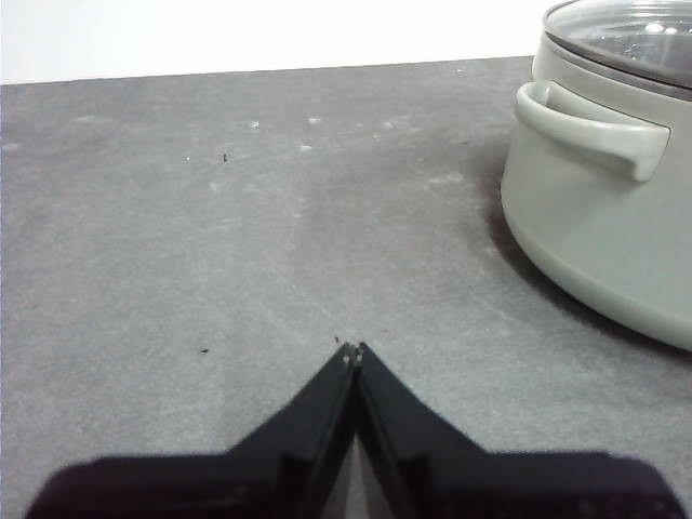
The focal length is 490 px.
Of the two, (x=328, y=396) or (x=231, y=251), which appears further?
(x=231, y=251)

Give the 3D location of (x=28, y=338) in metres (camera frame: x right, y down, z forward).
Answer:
(-0.184, 0.045, 0.279)

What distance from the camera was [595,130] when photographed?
20.5 centimetres

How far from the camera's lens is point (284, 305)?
0.30m

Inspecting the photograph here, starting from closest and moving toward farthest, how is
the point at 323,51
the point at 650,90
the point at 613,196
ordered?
the point at 650,90
the point at 613,196
the point at 323,51

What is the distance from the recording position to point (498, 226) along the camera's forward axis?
1.217ft

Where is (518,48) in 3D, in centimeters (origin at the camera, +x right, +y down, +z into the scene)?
(25.0, -32.3, 75.2)

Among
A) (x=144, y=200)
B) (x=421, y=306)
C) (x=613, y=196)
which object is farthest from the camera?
(x=144, y=200)

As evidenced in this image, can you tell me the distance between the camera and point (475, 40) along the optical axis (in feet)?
2.41

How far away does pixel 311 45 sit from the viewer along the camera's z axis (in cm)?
69.5

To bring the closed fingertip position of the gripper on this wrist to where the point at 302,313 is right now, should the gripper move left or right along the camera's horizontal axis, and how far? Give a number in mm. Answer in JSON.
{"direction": "left", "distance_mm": 31}

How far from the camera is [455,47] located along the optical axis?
2.407 ft

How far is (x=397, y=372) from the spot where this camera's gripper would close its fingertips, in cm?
13.3

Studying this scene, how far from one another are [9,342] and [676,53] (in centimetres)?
46.4

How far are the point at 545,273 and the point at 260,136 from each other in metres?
0.33

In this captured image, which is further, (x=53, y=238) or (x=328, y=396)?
(x=53, y=238)

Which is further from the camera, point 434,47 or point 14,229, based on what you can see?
point 434,47

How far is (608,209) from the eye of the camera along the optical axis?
238mm

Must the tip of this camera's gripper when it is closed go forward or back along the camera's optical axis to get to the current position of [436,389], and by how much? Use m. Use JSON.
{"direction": "forward", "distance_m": 0.118}

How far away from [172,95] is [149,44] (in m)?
0.10

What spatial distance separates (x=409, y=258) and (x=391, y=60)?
0.49 metres

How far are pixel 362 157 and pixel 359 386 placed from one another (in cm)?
38.2

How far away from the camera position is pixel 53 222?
0.38 meters

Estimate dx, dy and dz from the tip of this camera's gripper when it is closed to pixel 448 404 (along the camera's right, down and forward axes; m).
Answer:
(0.047, 0.045, 0.111)

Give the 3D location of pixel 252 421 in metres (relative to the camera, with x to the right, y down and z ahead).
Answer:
(-0.049, 0.077, 0.236)

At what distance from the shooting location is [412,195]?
410mm

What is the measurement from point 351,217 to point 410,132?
0.584 ft
